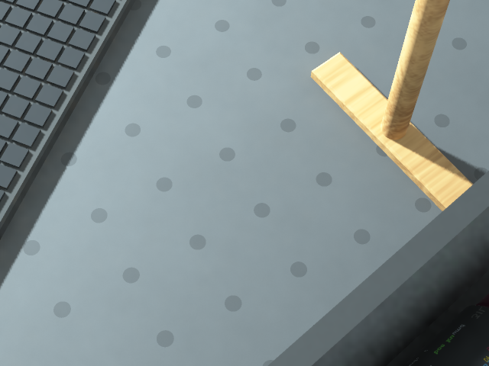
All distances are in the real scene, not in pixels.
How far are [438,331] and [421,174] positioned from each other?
120 mm

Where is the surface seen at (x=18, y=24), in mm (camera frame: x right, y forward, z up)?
(-182, 777, 128)

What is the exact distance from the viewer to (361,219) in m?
0.72

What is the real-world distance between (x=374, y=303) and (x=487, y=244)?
0.16 m

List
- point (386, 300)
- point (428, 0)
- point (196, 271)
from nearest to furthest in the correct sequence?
point (386, 300) → point (428, 0) → point (196, 271)

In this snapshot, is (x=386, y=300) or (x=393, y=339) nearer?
(x=386, y=300)

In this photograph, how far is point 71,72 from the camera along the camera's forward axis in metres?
0.76

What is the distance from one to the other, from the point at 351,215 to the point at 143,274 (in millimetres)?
161

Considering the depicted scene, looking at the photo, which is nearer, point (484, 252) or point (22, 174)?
point (484, 252)

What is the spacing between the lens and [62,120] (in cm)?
74.3

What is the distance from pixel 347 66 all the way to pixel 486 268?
197 millimetres

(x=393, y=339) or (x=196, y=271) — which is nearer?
(x=393, y=339)

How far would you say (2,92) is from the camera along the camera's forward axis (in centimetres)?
74.7

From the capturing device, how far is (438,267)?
509 millimetres

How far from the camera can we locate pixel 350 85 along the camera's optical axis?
2.496ft

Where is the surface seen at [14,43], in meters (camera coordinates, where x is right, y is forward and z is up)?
(-0.184, 0.771, 0.112)

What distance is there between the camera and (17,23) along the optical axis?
2.550 ft

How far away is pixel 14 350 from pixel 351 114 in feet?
1.01

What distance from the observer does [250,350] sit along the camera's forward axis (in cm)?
67.4

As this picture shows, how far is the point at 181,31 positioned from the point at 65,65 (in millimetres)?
101

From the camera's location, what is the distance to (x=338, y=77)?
764 mm

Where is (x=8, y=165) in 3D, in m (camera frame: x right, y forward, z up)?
(-0.177, 0.722, 0.013)

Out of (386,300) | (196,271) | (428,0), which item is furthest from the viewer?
(196,271)
